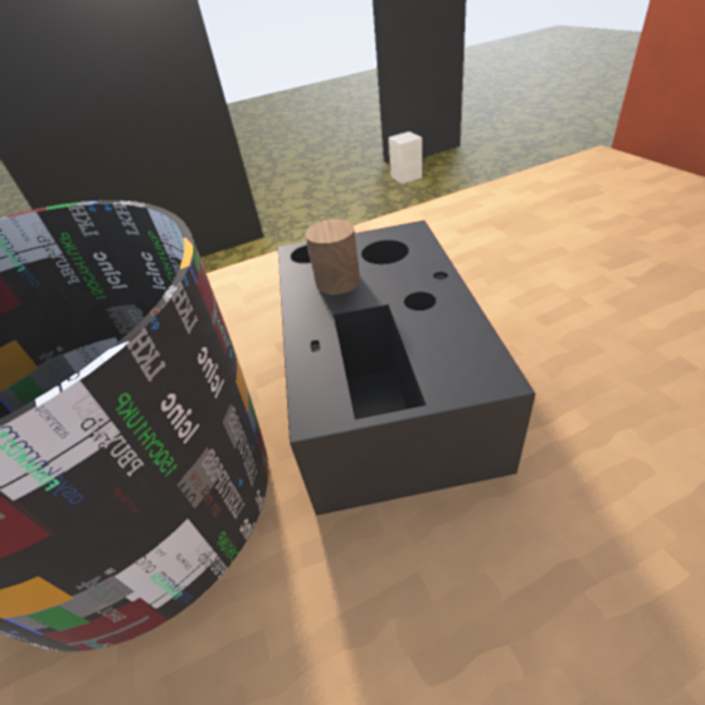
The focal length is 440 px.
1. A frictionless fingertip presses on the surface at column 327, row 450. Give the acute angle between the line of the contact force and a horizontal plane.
Approximately 0°.
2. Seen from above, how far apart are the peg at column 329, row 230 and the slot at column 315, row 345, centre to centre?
Approximately 0.069 metres.
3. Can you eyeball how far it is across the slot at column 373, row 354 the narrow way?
Approximately 0.037 metres.
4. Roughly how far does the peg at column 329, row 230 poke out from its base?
Approximately 0.039 metres.
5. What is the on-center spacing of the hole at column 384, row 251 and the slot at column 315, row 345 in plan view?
Approximately 0.113 metres.
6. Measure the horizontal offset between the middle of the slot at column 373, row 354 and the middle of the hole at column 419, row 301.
Approximately 0.057 metres.
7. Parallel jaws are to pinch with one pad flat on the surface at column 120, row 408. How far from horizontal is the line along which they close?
Approximately 0°.
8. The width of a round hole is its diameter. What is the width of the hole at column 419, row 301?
Approximately 0.021 metres.
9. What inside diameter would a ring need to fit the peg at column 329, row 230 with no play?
Approximately 0.033 metres.
